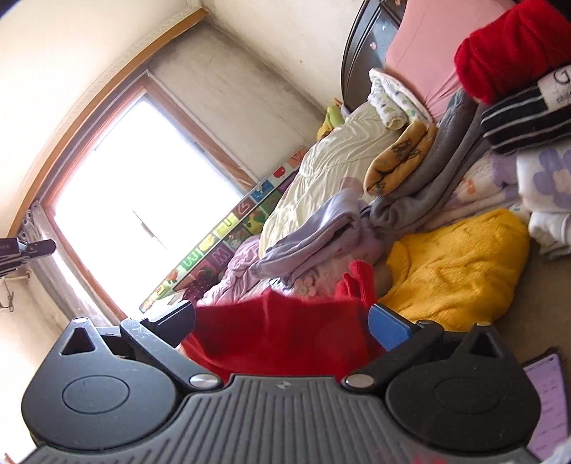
<question>How far does the camera sit from the yellow knit sweater at [456, 267]? I need it in centimeters. Format: JSON</question>
<answer>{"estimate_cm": 16.1}</answer>
<question>please estimate depth for the red sweater at [278, 338]
I need it in centimeters. Format: JSON</question>
<answer>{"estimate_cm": 14.0}</answer>
<question>How much further from the camera does the surface at [195, 157] appear to be than the surface at [470, 271]? I need it in centimeters. Format: JSON</question>
<answer>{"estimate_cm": 168.2}</answer>
